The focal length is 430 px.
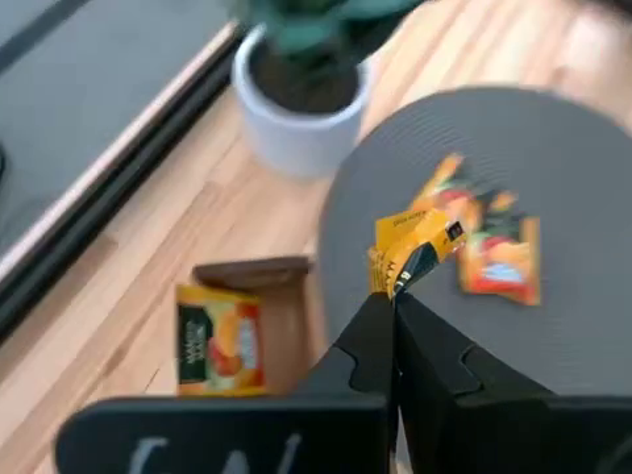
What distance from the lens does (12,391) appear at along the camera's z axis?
28.4 centimetres

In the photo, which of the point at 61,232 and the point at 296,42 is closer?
the point at 296,42

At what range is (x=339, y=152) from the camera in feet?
1.074

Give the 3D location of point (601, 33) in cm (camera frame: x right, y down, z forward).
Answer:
(31.1, -22.3, 43.8)

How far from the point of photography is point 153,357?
29.6 cm

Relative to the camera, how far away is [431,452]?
0.068 meters

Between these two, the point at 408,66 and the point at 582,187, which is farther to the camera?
the point at 408,66

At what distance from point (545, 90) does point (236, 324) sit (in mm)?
366

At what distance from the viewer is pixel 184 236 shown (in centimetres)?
32.7

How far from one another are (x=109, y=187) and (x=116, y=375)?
5.20 inches

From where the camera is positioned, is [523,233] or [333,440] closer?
[333,440]

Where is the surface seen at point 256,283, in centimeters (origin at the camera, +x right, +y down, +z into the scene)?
(-3.8, 3.0, 28.2)

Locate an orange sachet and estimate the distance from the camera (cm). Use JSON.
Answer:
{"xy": [412, 248], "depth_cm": 10.1}

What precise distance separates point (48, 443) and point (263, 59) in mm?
283

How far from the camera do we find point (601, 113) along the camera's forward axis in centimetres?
39.7

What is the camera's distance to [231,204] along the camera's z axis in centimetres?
33.8

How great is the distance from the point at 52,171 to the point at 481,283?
1.257 metres

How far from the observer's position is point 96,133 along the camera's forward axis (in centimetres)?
127.6
